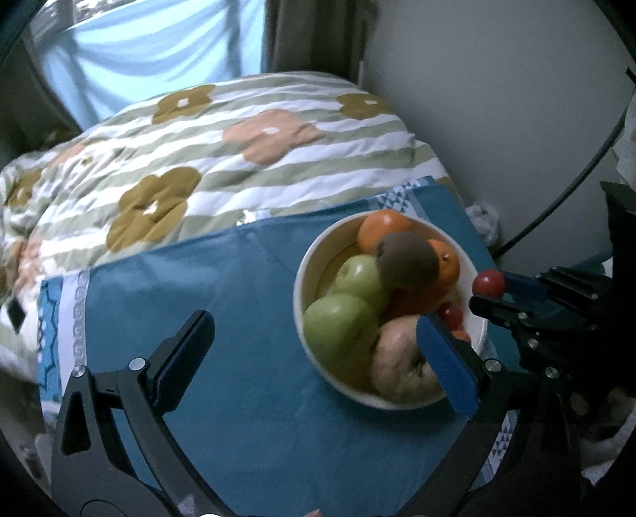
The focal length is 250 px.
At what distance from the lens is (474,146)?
2.214ft

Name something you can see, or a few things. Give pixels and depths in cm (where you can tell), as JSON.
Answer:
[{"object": "white bowl", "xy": [299, 308]}, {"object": "wall", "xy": [496, 99], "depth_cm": 51.0}, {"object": "black cable", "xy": [568, 189]}, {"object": "red tomato", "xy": [487, 282], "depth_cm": 15.2}, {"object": "blue patterned cloth", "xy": [238, 358], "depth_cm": 19.5}, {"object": "striped floral duvet", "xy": [238, 151], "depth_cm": 61.6}]

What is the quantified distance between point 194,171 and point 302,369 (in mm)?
561

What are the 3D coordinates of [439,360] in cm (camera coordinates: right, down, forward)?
(5.0, 4.8, 8.3)

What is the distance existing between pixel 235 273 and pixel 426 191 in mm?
277

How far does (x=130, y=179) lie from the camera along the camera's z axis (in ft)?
1.803

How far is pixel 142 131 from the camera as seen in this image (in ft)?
2.209

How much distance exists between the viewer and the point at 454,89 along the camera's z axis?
64.6cm

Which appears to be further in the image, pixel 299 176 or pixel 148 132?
pixel 148 132

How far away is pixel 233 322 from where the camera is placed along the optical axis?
213mm

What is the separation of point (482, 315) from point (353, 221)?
154 millimetres

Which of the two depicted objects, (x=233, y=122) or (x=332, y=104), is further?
(x=332, y=104)

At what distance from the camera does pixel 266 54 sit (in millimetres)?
984

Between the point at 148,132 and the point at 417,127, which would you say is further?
the point at 417,127

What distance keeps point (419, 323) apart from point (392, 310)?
95 mm

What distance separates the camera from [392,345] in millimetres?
153

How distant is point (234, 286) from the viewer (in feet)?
0.763

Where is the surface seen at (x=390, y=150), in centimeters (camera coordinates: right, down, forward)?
(21.5, -27.0, 65.0)
